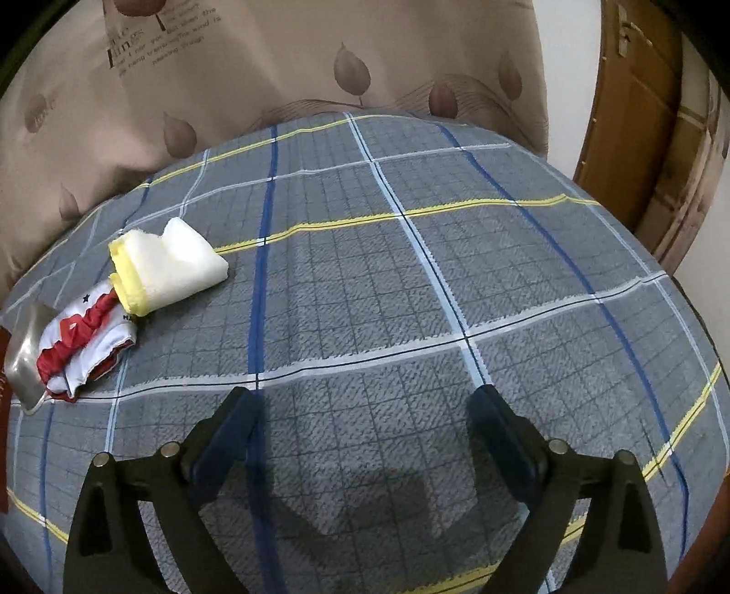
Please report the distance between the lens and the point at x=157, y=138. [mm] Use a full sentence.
The point at x=157, y=138 is at a depth of 274 millimetres.
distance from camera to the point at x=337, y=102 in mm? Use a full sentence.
In camera coordinates, the point at x=337, y=102 has a depth of 343 millimetres.
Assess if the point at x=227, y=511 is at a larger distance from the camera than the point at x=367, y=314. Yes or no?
No
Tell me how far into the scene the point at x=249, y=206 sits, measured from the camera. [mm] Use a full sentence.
The camera is separated from the point at x=249, y=206 by 226 millimetres.
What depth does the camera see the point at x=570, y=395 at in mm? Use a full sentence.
From where the picture was taken, the point at x=570, y=395 is about 104 millimetres away.
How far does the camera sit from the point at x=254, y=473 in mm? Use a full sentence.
The point at x=254, y=473 sits 96 millimetres from the camera.
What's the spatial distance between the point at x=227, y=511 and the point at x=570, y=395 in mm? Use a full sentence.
distance from the point at x=227, y=511 to the point at x=570, y=395 is roughly 162 millimetres
